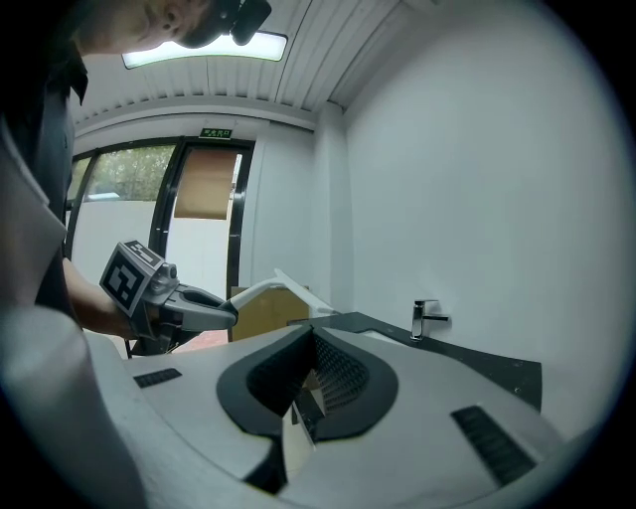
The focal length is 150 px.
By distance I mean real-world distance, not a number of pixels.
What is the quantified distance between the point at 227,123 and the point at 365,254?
1892mm

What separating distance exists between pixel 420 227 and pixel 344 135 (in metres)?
1.16

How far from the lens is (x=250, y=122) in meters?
1.23

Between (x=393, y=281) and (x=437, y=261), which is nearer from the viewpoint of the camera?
(x=437, y=261)

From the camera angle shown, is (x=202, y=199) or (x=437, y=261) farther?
(x=202, y=199)

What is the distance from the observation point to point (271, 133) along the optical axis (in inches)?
51.12

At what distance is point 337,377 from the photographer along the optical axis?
7.4cm

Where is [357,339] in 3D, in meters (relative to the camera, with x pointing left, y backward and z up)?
(-0.026, -0.088, -0.057)

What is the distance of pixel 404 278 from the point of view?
0.68 meters

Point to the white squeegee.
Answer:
(290, 285)

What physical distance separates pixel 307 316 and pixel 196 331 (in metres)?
1.08

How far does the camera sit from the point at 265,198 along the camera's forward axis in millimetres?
1214

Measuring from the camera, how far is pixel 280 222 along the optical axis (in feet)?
4.04

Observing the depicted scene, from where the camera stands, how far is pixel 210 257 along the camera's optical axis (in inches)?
48.23

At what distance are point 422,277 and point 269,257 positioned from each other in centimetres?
103.1

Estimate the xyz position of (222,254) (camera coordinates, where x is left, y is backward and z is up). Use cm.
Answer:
(88.2, -126.5, -1.5)

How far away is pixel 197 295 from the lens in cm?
21.2

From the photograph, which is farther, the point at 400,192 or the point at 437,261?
the point at 400,192
